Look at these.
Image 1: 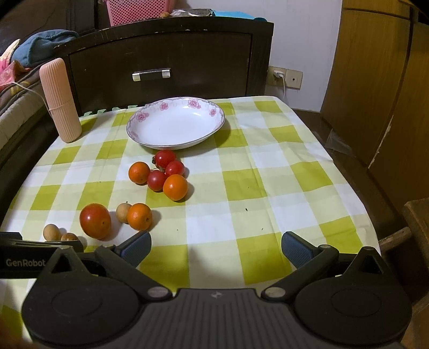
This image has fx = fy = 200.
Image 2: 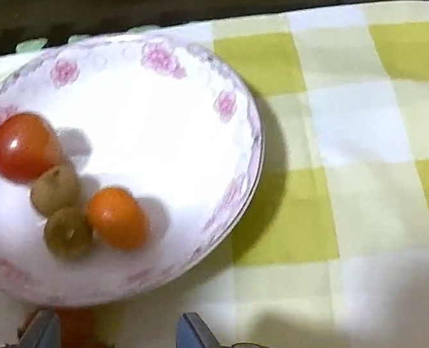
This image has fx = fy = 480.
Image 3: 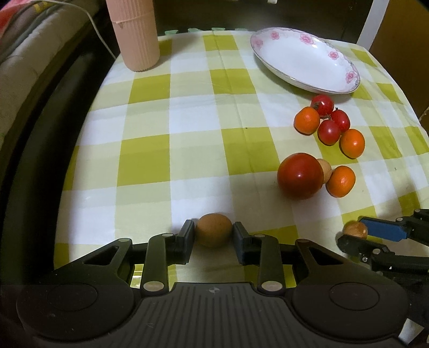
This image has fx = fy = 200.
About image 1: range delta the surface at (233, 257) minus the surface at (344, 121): -490 mm
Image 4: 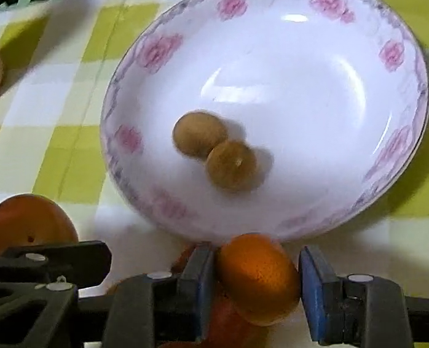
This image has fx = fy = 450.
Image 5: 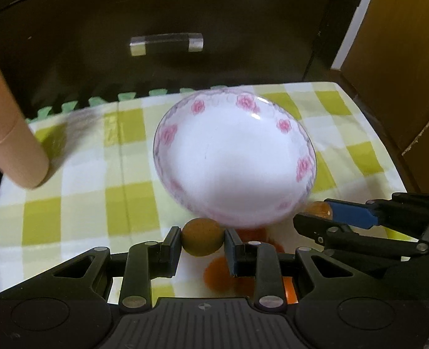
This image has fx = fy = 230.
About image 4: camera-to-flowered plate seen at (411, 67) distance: 221 mm
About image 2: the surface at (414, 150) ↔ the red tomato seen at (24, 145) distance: 221 mm
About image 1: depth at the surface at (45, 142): 347 mm
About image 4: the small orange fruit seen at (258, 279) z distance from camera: 126 mm
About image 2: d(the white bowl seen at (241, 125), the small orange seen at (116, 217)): 83 mm
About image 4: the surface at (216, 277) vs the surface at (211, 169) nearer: the surface at (216, 277)
